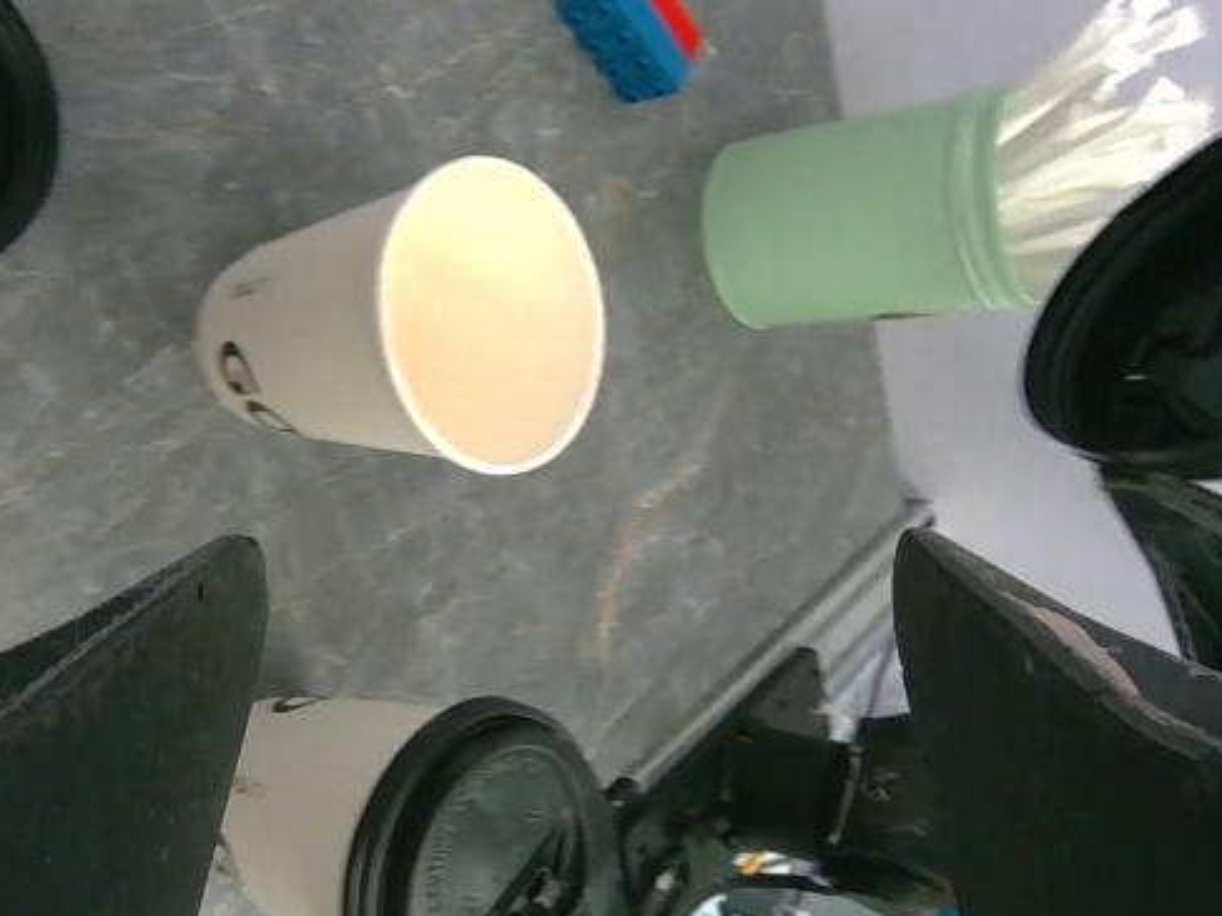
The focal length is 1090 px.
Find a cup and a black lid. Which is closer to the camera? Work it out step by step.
Cup: at (480, 277), depth ~ 33.5 cm
Black lid: at (488, 834), depth ~ 28.7 cm
Compare the depths: 28.7 < 33.5
Answer: black lid
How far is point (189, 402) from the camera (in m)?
0.351
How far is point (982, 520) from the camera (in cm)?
79.4
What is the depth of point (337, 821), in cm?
28.2
